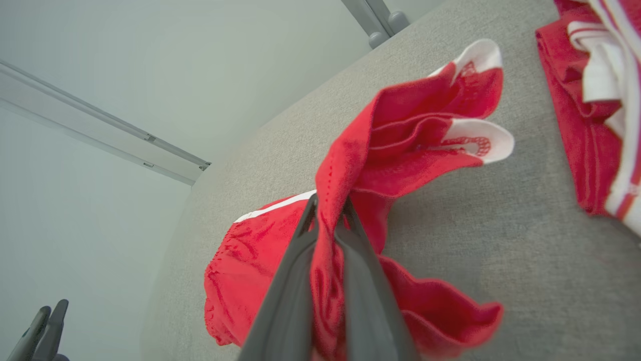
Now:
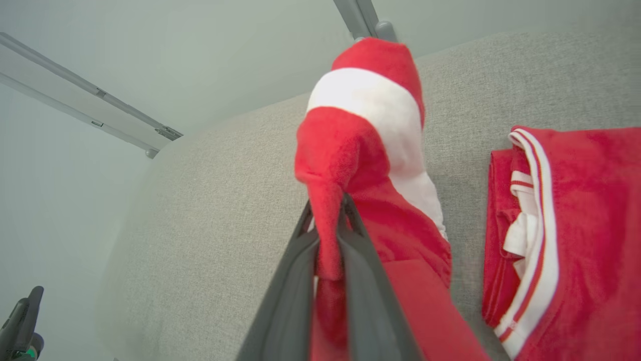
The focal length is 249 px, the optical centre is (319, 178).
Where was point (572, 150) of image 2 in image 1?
out of view
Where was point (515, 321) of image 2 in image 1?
[634, 183]
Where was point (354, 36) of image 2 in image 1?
[369, 33]
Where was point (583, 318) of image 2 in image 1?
out of view
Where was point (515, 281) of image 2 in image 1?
[615, 141]
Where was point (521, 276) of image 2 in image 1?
[621, 130]
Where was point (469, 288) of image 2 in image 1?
[551, 182]
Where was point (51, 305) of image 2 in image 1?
[102, 337]
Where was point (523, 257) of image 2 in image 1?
[617, 102]
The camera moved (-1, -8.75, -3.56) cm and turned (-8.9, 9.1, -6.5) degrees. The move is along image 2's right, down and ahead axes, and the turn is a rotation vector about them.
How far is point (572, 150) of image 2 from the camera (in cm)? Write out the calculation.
Same point in image 1: out of view, so can't triangulate
Depth ≈ 16.2 cm
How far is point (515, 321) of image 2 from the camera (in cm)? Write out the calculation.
Same point in image 1: (634, 183)
Lens distortion: too large to triangulate
Depth ≈ 14.5 cm
